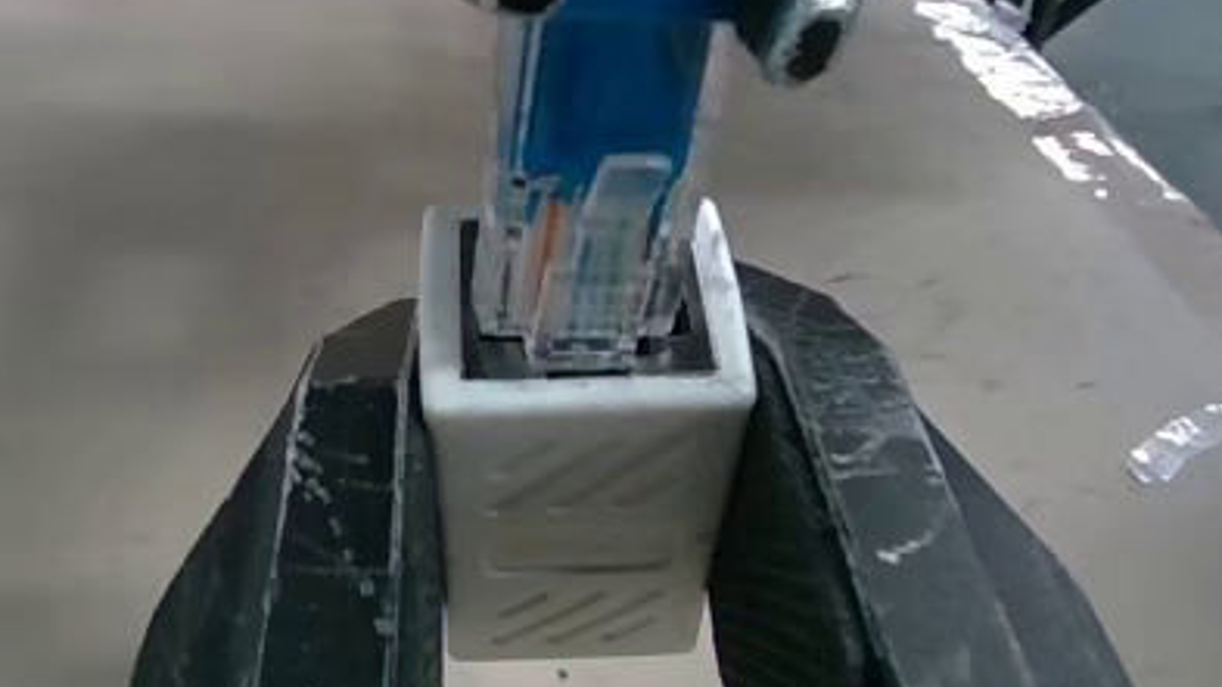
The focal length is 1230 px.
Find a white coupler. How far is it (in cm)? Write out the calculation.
Location: (586, 477)
Opposite edges: (432, 438), (743, 424)
Span in pixels = √((743 − 432)² + (438 − 424)²) = 311 px
Real span ≈ 1.9 cm
Distance = focal length × real span / span in pixels = 1230 × 1.9 / 311 = 7.5 cm
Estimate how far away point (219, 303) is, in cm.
15.6
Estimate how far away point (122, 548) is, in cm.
12.6
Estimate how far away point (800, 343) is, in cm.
7.9
